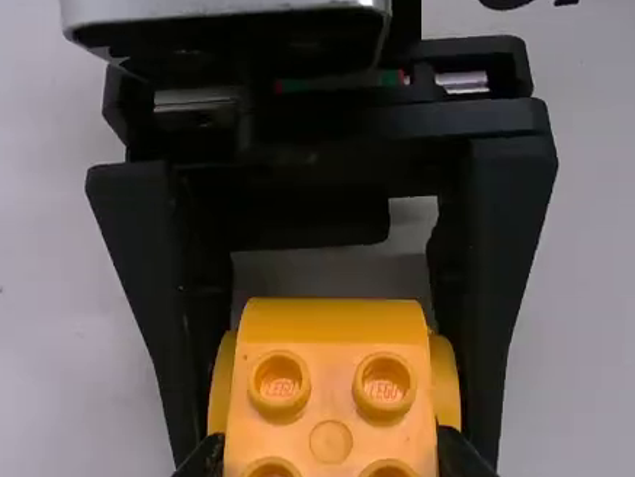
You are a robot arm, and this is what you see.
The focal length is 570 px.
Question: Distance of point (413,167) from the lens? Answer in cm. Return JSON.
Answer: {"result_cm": 13.9}

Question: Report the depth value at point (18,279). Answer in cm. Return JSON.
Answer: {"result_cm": 18.3}

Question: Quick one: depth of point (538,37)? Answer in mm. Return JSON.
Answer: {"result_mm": 283}

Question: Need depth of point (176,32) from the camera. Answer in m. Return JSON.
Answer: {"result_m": 0.070}

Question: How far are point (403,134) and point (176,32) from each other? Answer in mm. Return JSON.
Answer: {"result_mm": 64}

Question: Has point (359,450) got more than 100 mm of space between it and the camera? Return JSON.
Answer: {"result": false}

